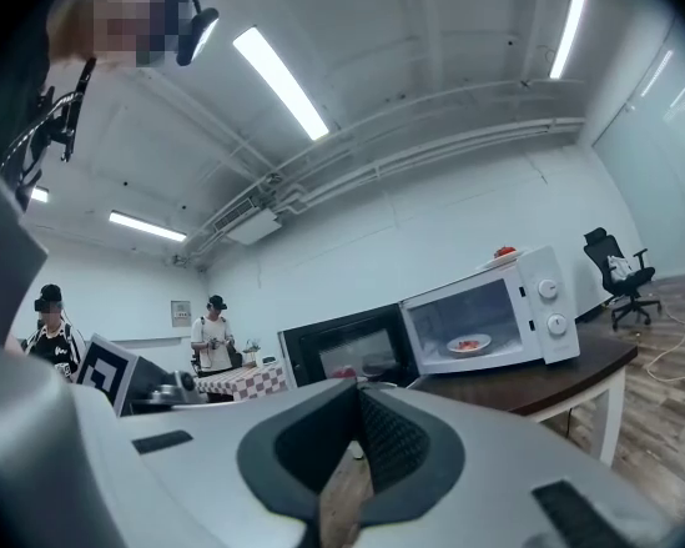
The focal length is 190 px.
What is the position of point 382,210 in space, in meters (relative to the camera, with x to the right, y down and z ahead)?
(0.585, -0.955, 2.704)

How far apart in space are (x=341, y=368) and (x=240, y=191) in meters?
3.346

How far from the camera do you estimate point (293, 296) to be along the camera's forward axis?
3.097 metres

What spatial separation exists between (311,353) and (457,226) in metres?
2.601

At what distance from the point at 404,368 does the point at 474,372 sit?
193 millimetres

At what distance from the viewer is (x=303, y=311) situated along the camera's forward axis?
2.980 m

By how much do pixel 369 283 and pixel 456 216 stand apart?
1526 millimetres

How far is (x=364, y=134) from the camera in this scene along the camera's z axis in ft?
7.696

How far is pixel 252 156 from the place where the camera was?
2292mm

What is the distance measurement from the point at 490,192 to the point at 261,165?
3.286m

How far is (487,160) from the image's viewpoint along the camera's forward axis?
2.139 metres

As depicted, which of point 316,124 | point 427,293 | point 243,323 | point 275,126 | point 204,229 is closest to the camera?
point 427,293

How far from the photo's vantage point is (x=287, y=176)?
2723mm

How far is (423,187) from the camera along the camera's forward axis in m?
2.499

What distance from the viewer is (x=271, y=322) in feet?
10.578

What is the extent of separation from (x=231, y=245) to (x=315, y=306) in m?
2.539

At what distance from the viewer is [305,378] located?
330 millimetres

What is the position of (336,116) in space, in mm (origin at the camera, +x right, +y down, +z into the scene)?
(-108, -1955, 1983)

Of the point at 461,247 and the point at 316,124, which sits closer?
the point at 316,124

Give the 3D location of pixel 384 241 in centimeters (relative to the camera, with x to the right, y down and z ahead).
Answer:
(59.9, -46.7, 261.8)

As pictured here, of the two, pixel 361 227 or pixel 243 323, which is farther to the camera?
pixel 243 323

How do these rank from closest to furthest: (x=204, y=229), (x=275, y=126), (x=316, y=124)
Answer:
(x=316, y=124)
(x=275, y=126)
(x=204, y=229)

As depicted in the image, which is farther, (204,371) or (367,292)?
(367,292)
